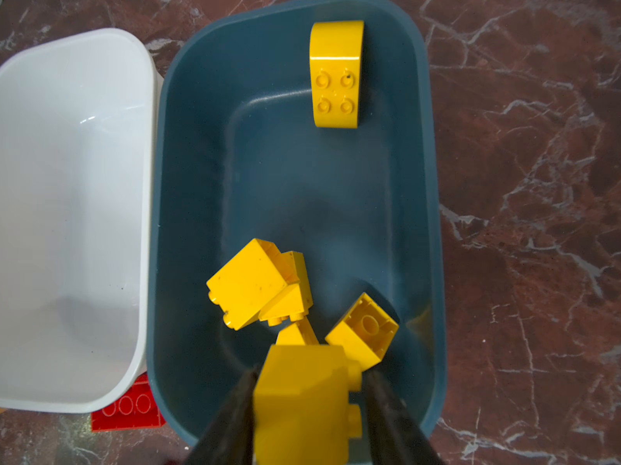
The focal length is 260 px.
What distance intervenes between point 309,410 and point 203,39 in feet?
0.669

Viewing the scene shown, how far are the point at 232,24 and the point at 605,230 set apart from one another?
27.2 cm

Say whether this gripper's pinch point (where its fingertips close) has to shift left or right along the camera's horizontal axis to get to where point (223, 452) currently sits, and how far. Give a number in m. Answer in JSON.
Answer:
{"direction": "left", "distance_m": 0.018}

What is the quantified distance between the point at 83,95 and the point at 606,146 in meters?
0.414

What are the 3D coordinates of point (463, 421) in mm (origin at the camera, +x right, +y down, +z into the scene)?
(103, 119, 177)

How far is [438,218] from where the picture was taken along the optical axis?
5.18 inches

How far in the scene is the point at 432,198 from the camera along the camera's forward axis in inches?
5.23

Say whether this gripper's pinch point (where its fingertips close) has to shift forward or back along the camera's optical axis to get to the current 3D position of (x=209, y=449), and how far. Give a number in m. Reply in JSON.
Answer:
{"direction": "back", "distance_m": 0.033}

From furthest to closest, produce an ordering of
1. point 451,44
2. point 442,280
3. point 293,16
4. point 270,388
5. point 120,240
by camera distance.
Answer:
1. point 120,240
2. point 451,44
3. point 293,16
4. point 442,280
5. point 270,388

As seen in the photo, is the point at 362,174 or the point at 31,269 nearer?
the point at 362,174

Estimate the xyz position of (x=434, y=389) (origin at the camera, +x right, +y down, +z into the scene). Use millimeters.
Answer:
(58, 69, 123)

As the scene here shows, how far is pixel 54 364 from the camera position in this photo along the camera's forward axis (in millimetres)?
209

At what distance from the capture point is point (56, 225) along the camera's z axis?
244mm

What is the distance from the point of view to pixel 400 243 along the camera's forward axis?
7.47 inches

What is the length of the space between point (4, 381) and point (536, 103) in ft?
1.387

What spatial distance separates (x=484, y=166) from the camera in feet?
0.628

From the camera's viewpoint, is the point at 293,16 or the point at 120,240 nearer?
the point at 293,16

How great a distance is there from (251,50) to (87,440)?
0.335 m

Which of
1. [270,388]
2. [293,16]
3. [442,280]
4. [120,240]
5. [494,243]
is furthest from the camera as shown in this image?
[120,240]

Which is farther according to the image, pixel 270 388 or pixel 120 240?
pixel 120 240

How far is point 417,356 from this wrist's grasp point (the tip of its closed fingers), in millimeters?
90

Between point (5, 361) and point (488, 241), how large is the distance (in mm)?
365

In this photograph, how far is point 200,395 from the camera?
0.167 metres

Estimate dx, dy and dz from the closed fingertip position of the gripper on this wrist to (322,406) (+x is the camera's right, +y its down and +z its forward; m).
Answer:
(0.005, -0.002, -0.016)

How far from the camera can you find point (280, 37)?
0.573 feet

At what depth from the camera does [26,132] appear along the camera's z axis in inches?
8.96

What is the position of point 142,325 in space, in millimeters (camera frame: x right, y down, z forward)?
(-101, 52, 157)
